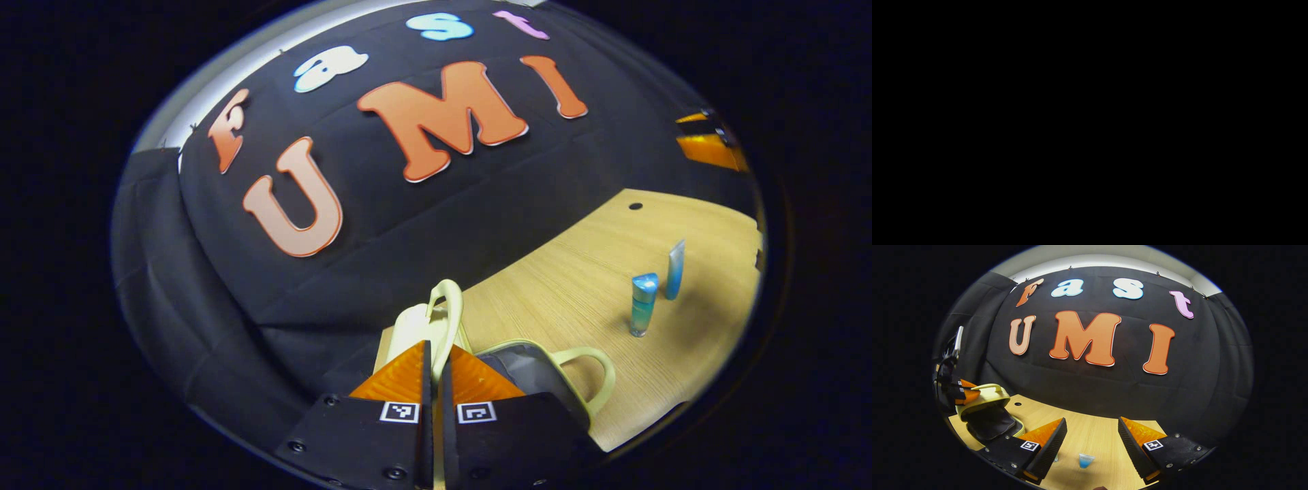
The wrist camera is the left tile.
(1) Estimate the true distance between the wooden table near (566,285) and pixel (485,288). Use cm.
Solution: 25.8
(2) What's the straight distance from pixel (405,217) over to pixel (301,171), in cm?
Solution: 33.6
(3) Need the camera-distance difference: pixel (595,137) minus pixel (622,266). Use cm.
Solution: 13.3
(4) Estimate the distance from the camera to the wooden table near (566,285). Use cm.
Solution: 46.8
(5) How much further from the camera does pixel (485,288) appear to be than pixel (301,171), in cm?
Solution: 17.6
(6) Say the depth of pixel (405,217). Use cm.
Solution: 56.9
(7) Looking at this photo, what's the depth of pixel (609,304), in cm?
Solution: 33.1
